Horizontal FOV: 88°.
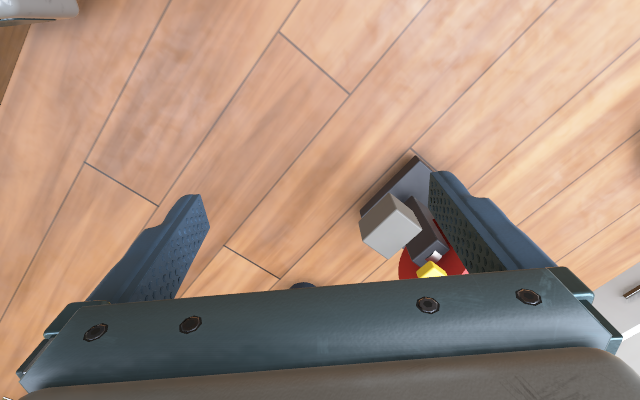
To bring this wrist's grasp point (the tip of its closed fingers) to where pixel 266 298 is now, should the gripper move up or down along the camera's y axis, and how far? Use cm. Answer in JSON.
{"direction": "down", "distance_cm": 2.2}

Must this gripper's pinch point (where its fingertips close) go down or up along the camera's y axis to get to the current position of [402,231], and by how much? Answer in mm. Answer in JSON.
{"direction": "down", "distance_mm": 28}

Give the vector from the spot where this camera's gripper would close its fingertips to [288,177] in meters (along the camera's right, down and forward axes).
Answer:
(-0.042, -0.032, 0.299)

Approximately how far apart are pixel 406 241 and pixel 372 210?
44 millimetres

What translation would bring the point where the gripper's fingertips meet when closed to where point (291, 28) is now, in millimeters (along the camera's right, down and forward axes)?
(-31, -196, 212)

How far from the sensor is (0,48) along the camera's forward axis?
1.046 meters

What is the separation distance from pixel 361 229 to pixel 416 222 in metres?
0.052

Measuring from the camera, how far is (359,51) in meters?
0.388

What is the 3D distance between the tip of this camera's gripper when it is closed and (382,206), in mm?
159

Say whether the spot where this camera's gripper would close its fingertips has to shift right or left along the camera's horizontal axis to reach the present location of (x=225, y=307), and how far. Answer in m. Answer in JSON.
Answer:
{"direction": "left", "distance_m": 0.019}

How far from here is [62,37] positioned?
1.236 ft

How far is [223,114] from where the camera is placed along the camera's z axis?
420mm

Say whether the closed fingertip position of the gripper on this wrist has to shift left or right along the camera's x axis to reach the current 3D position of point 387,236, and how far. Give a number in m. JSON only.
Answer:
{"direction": "right", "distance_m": 0.064}

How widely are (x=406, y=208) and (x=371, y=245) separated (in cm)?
5.0

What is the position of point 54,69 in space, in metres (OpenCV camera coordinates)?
(-0.317, -0.156, 0.393)

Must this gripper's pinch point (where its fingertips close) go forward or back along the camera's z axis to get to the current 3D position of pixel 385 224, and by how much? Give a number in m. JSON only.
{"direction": "forward", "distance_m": 0.131}

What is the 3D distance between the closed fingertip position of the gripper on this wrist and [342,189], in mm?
311

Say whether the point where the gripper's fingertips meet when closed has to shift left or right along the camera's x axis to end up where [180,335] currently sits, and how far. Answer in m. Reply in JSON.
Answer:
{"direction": "left", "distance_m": 0.027}

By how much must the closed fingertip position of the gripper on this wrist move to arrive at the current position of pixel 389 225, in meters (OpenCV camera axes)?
(0.064, 0.023, 0.132)

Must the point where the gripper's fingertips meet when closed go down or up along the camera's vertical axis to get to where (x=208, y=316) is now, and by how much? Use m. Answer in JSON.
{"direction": "down", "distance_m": 0.025}
